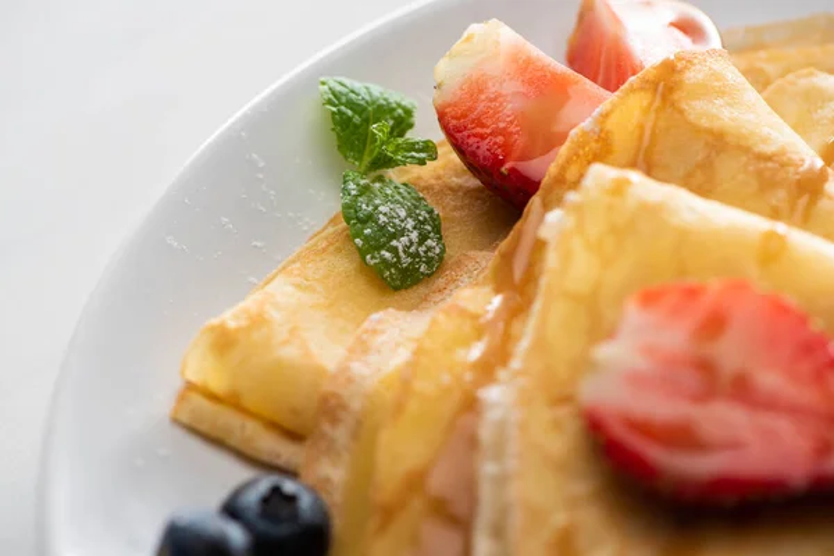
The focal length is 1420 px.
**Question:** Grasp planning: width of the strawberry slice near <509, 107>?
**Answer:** 25 millimetres.

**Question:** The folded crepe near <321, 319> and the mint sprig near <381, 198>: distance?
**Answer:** 26 millimetres.

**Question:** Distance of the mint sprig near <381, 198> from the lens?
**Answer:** 238 millimetres.

